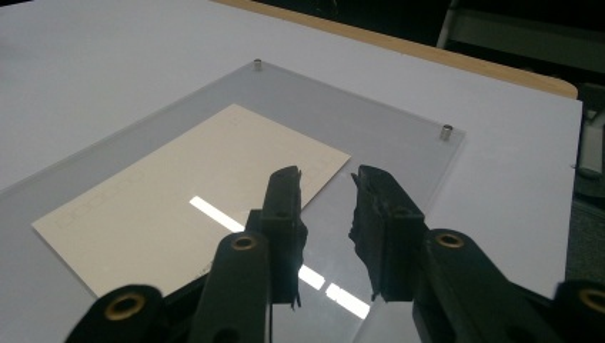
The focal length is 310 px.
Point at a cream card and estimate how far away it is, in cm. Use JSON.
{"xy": [129, 233], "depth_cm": 20.1}
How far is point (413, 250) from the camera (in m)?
0.074
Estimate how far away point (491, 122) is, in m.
0.304
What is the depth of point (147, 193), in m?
0.226
